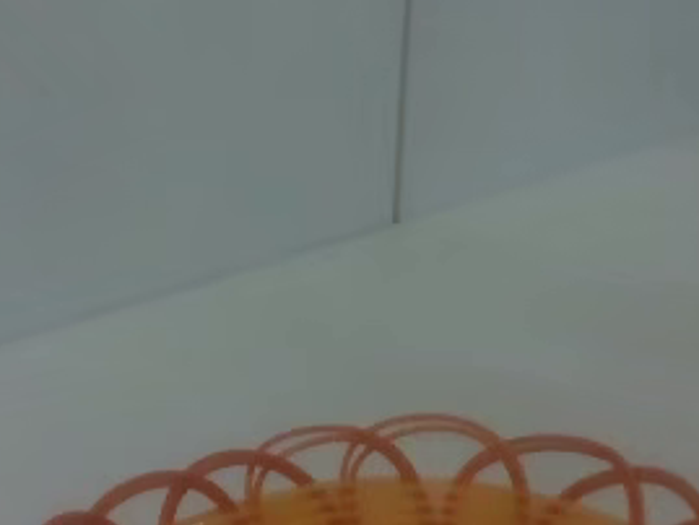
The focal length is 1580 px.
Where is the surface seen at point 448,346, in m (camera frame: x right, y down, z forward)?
(0.037, 0.032, 0.605)

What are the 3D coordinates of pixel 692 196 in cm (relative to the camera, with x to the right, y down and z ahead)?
(17.1, -3.4, 83.2)

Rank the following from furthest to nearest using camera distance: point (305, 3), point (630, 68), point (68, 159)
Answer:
point (630, 68) → point (305, 3) → point (68, 159)

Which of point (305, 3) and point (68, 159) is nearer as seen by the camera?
point (68, 159)

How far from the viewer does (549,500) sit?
40.2 cm

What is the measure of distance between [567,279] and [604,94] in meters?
0.214

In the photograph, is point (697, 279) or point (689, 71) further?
point (689, 71)

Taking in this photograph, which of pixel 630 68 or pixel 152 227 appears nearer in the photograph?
pixel 152 227

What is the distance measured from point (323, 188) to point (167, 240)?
0.097m

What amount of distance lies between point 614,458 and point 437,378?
16.6 centimetres

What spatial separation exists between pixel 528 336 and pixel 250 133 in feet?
0.461

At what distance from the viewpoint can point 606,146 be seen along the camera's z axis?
2.925 ft

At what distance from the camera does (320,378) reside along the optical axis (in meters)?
0.567

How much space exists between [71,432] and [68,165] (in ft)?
0.382

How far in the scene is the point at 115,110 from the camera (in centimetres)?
59.1

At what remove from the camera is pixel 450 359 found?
0.591m

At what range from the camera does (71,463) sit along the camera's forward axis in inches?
19.22

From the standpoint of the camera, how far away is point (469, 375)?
0.578 metres

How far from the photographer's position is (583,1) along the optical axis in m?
0.835

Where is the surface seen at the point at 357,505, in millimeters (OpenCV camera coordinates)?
(2, 60, 395)

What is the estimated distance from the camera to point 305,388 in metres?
0.558

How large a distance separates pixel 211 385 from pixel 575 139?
368mm

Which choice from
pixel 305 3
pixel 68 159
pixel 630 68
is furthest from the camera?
pixel 630 68
